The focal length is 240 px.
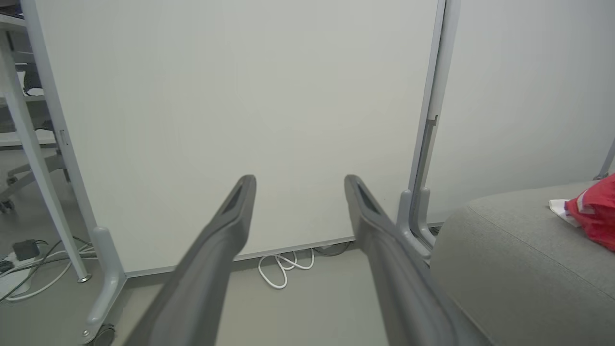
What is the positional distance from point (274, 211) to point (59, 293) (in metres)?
0.737

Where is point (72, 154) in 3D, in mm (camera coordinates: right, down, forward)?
(-578, -29, 552)

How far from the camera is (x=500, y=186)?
953mm

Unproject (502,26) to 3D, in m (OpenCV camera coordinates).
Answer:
(0.601, -0.432, 0.699)

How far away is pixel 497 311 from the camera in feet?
1.455

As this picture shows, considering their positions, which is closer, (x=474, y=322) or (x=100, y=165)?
(x=474, y=322)

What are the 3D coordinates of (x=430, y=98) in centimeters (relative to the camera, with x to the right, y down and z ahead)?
(39.0, -21.5, 74.7)

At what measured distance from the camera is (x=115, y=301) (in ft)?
2.225

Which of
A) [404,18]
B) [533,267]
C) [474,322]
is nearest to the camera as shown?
[533,267]

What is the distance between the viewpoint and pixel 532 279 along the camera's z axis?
388mm

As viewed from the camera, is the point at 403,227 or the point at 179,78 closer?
the point at 179,78

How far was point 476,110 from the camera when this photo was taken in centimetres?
79.2

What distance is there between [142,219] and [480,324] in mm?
867

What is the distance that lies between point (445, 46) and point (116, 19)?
850 mm

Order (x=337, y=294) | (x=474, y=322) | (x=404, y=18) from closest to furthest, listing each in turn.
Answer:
1. (x=474, y=322)
2. (x=404, y=18)
3. (x=337, y=294)

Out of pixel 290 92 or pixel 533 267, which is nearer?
pixel 533 267

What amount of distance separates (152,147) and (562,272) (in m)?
0.871

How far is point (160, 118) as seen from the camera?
22.59 inches

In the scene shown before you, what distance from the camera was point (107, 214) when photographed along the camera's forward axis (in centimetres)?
62.0

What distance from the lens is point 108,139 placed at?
22.07 inches

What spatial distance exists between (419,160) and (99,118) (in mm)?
935

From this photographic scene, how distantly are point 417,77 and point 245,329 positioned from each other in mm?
863

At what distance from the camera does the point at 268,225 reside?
0.753 meters
